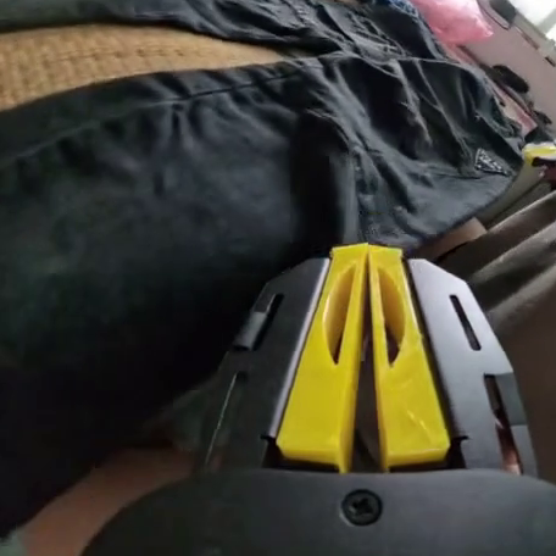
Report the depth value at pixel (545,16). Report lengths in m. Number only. 1.092
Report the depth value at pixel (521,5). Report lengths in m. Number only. 1.145
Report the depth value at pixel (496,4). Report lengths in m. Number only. 1.142
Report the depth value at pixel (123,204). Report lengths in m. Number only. 0.131
